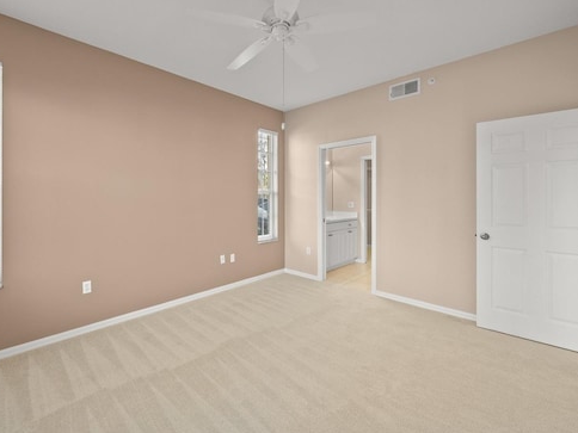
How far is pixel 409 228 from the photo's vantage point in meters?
4.04

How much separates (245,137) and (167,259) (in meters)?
2.18

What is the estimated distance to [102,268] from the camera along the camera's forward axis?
294 centimetres

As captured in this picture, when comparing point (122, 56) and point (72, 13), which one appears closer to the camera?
point (72, 13)

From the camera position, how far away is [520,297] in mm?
3240

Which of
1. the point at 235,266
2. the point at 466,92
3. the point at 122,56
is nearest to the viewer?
the point at 122,56

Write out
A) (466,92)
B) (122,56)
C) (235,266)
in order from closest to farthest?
(122,56), (466,92), (235,266)

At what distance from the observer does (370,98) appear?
13.9 ft

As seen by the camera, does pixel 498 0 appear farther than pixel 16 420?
Yes

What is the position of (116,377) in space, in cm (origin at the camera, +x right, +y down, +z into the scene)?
(-132, 122, 217)

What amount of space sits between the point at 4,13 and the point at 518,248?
513 centimetres

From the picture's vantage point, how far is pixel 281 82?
3.93 m

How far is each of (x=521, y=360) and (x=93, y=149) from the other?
4319mm

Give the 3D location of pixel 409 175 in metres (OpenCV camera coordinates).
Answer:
(1.48, -0.53, 4.00)

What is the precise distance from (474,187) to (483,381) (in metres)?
1.96

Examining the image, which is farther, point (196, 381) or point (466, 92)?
point (466, 92)

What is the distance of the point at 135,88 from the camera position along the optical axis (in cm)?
312

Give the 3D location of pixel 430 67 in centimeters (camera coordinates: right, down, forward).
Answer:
(164, -178, 372)

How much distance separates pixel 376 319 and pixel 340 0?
10.3ft

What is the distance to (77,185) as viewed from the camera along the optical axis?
2.71 m

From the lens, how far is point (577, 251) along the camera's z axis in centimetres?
298

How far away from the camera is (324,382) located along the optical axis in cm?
230

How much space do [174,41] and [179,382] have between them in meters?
3.03
